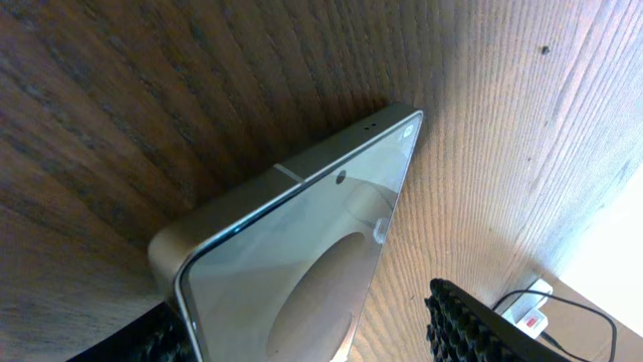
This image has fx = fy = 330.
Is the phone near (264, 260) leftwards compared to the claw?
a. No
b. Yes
b

